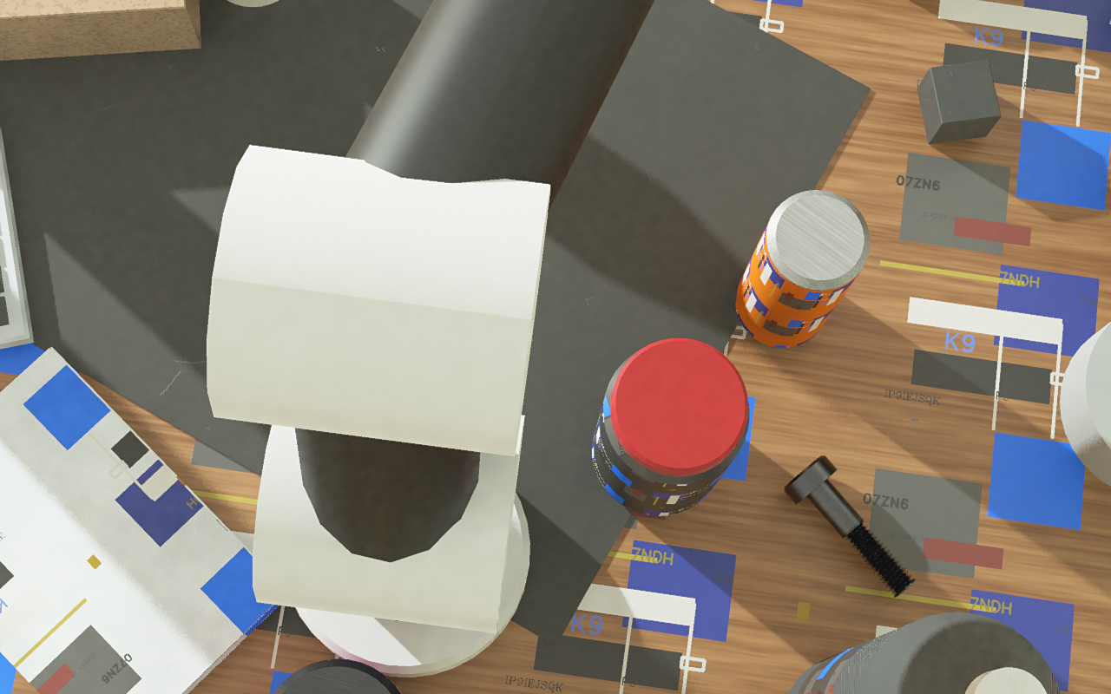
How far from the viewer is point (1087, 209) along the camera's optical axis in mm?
1107

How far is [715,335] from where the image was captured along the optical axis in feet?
3.54

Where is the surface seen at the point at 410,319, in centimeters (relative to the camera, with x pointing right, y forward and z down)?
(-4.9, 64.5, -0.9)

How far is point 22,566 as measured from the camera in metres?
1.02

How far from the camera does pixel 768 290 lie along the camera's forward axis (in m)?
0.99

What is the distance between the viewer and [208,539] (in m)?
1.03

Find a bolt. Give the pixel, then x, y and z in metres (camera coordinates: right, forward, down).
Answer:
(846, 520), at (0.160, 1.036, 0.095)

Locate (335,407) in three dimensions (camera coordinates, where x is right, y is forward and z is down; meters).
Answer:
(-0.077, 0.662, 0.021)

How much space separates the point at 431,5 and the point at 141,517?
417 millimetres

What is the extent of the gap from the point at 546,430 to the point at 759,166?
0.20 meters

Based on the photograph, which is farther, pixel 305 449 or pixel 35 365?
pixel 35 365

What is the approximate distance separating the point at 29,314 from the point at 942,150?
0.54m

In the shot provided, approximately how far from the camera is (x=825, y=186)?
3.625 feet

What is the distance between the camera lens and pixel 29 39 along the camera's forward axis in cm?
107.7

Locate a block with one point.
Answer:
(958, 101)

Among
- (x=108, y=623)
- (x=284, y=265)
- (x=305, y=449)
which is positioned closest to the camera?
(x=284, y=265)

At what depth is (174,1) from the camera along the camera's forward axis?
41.45 inches

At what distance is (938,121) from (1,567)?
1.899ft

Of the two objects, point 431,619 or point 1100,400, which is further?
point 1100,400
